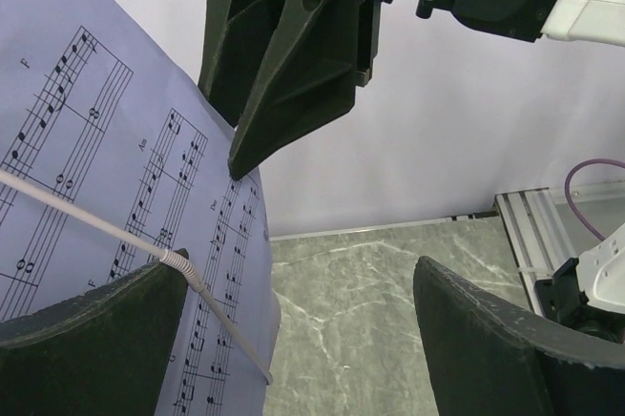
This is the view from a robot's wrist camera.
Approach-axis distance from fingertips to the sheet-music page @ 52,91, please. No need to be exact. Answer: 3 cm
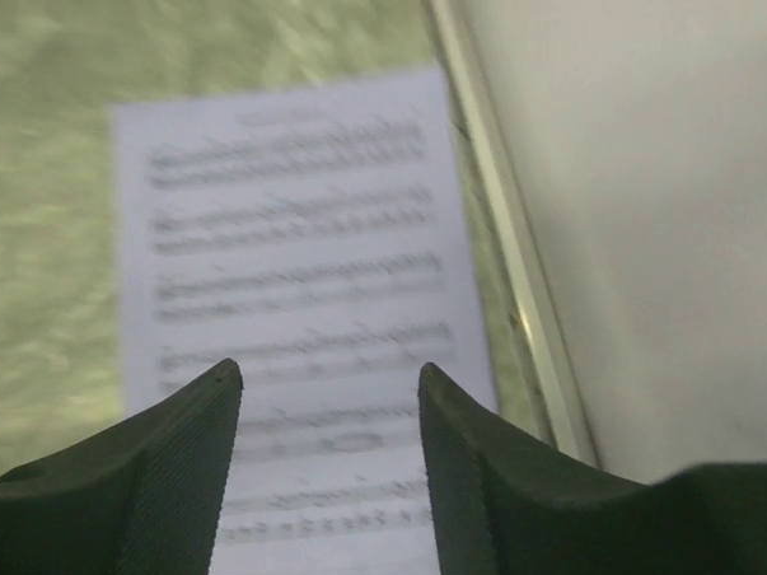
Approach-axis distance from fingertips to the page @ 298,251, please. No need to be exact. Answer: 15 cm
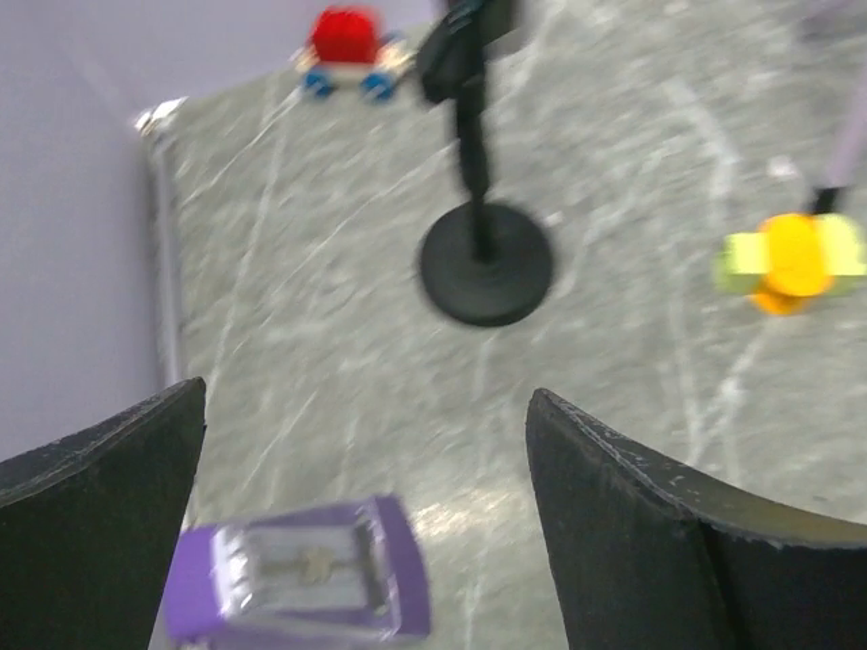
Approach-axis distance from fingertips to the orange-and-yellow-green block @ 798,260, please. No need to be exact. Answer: 20 cm
